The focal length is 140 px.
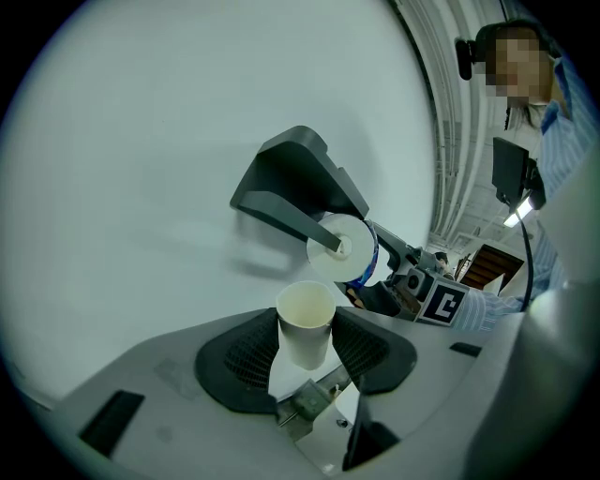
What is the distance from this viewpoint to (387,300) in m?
0.182

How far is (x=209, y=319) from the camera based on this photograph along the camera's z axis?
197 millimetres

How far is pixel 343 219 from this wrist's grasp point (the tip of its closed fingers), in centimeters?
13.8

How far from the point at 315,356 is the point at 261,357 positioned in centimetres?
5.3

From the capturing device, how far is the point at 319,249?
0.213 meters

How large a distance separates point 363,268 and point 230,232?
0.639 ft

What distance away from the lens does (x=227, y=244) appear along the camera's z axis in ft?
0.604

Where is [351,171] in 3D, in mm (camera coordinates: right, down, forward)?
(110, -156, 293)

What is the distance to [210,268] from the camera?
178 mm

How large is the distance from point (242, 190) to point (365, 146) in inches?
12.36

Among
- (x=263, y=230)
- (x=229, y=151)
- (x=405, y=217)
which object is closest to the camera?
(x=229, y=151)

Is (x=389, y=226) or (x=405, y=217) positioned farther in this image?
(x=405, y=217)

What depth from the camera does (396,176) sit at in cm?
46.7

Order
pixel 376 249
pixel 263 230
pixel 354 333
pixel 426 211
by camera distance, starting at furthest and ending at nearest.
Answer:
1. pixel 426 211
2. pixel 263 230
3. pixel 376 249
4. pixel 354 333

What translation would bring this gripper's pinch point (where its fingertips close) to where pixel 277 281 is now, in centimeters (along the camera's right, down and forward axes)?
(-5.5, 2.8, 15.6)

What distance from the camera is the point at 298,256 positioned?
0.911 ft

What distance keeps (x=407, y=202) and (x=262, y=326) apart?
889 millimetres

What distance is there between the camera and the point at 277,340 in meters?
0.087

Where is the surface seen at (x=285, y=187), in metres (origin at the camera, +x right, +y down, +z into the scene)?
(-0.026, -0.080, 0.210)

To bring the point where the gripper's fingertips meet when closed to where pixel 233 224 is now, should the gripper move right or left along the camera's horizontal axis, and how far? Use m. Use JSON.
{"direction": "left", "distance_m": 0.101}

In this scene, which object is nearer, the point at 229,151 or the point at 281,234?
the point at 229,151

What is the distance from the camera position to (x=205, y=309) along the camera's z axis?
188 millimetres

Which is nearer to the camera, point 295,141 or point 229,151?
point 295,141

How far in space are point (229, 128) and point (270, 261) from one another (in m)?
0.204

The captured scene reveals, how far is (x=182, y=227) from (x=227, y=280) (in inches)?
4.03

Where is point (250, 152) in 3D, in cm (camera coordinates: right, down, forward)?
(-6.7, -11.5, 16.2)

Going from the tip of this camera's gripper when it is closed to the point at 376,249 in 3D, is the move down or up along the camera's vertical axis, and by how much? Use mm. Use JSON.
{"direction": "up", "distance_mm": 39}
